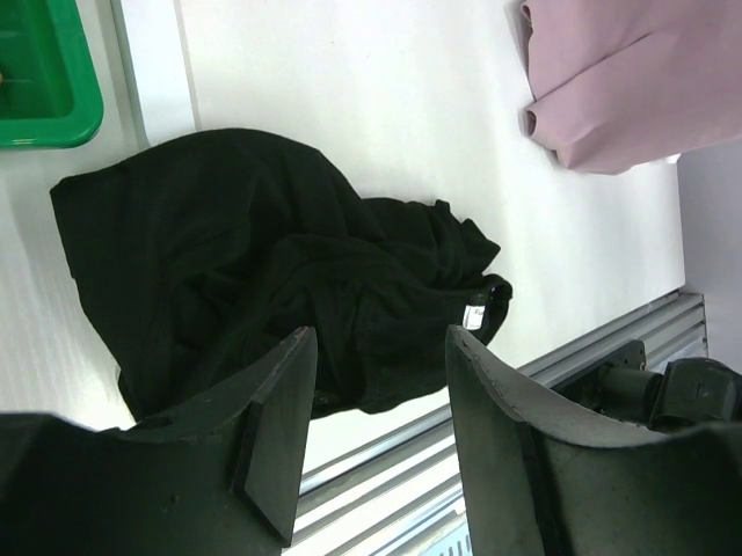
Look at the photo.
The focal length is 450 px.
Moving sideways at a steady speed, the black cloth at (225, 240) would exit the picture slowest by heading which way, right or left?
Answer: Right
When the green tray at (50, 93) is dragged toward the photo's centre, which side of it leads, left or right?
Answer: Right
